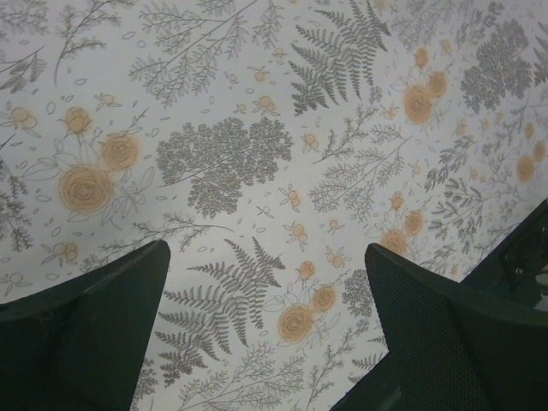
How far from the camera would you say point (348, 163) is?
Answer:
The depth is 36.5 cm.
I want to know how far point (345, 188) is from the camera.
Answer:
The camera is 36.6 cm from point (345, 188).
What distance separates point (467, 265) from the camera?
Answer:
I'd estimate 44.7 cm.
